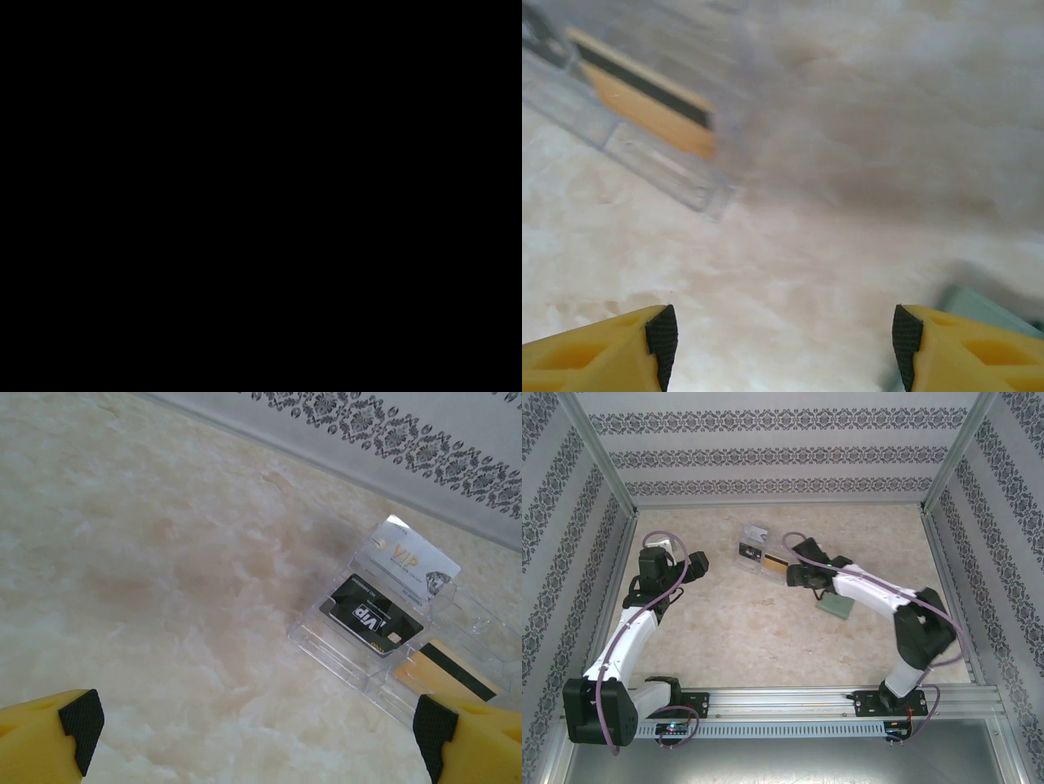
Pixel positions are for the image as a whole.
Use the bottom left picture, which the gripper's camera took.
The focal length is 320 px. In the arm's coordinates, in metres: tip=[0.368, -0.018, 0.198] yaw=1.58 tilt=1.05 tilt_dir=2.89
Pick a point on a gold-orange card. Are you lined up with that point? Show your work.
Gold-orange card: pixel (448, 674)
Where the gripper would land if it went straight down: (159, 751)
Gap right in the picture ≈ 0.256 m
Gap up in the picture ≈ 0.072 m
Picture right, in the arm's axes = (cos(yaw), sin(yaw)) = (cos(1.58), sin(1.58)) = (-0.009, 1.000)
Picture up, in the arm's axes = (-sin(yaw), cos(yaw)) = (-1.000, -0.009)
Move = gap right × picture right + gap up × picture up = 0.256 × (-0.009, 1.000) + 0.072 × (-1.000, -0.009) = (-0.074, 0.255) m
Target = tip + move = (0.368, -0.018) + (-0.074, 0.255) = (0.294, 0.237) m
Distance to move = √((-0.074)² + 0.255²) = 0.266 m
Lined up (within 0.02 m)? 0.266 ≥ 0.02, so no
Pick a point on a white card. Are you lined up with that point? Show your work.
White card: pixel (408, 560)
Where the gripper would land if it went straight down: (159, 751)
Gap right in the picture ≈ 0.195 m
Gap up in the picture ≈ 0.166 m
Picture right, in the arm's axes = (cos(yaw), sin(yaw)) = (cos(1.58), sin(1.58)) = (-0.009, 1.000)
Picture up, in the arm's axes = (-sin(yaw), cos(yaw)) = (-1.000, -0.009)
Move = gap right × picture right + gap up × picture up = 0.195 × (-0.009, 1.000) + 0.166 × (-1.000, -0.009) = (-0.168, 0.194) m
Target = tip + move = (0.368, -0.018) + (-0.168, 0.194) = (0.200, 0.176) m
Distance to move = √((-0.168)² + 0.194²) = 0.257 m
Lined up (within 0.02 m)? 0.257 ≥ 0.02, so no
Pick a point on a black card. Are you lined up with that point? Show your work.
Black card: pixel (371, 614)
Where the gripper would land if it went straight down: (159, 751)
Gap right in the picture ≈ 0.175 m
Gap up in the picture ≈ 0.121 m
Picture right, in the arm's axes = (cos(yaw), sin(yaw)) = (cos(1.58), sin(1.58)) = (-0.009, 1.000)
Picture up, in the arm's axes = (-sin(yaw), cos(yaw)) = (-1.000, -0.009)
Move = gap right × picture right + gap up × picture up = 0.175 × (-0.009, 1.000) + 0.121 × (-1.000, -0.009) = (-0.123, 0.174) m
Target = tip + move = (0.368, -0.018) + (-0.123, 0.174) = (0.245, 0.156) m
Distance to move = √((-0.123)² + 0.174²) = 0.213 m
Lined up (within 0.02 m)? 0.213 ≥ 0.02, so no
